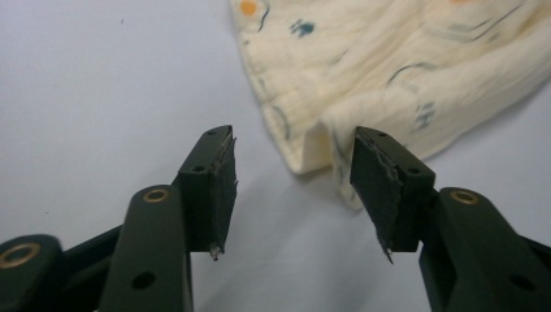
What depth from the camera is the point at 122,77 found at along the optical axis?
16.4 cm

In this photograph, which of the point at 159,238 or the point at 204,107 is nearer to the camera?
the point at 159,238

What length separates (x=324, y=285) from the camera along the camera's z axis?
0.373 feet

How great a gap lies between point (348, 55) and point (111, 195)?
14.6 centimetres

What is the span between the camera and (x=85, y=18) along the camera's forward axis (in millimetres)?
187

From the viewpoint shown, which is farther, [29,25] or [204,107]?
[29,25]

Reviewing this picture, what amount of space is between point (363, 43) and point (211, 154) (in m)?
0.127

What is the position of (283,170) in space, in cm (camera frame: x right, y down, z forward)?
(0.4, 0.7, 13.7)

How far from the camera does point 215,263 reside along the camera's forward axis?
0.384 feet

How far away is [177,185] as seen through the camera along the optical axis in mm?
79

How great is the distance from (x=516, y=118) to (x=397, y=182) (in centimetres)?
12.9

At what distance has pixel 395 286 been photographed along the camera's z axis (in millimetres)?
114

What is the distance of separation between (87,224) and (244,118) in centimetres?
8.8

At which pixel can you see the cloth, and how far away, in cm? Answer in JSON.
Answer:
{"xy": [390, 64], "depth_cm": 16.6}

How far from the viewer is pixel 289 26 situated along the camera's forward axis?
17.9 cm

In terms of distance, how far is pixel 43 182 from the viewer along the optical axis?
13.2cm

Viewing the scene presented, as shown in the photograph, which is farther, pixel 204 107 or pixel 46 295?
pixel 204 107

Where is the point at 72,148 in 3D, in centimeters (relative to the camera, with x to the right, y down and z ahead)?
(-10.3, -0.4, 14.1)
